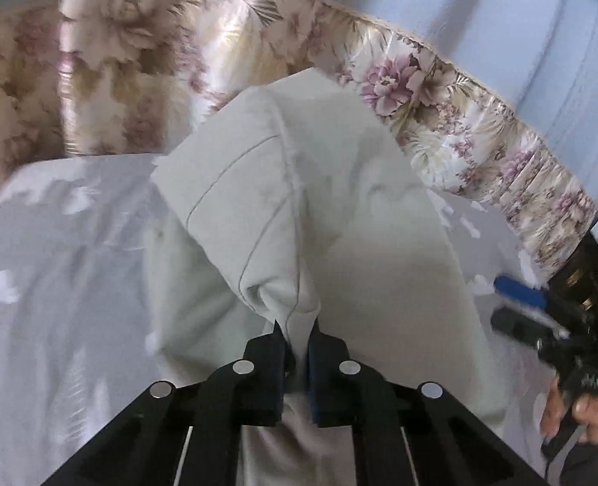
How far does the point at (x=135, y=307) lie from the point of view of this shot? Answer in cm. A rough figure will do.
17 centimetres

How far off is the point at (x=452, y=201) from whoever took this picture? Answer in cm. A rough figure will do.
47 centimetres

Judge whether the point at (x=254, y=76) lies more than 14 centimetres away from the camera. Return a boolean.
true

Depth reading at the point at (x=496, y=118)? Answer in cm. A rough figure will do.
38 centimetres

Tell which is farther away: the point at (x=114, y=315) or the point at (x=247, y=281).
the point at (x=114, y=315)

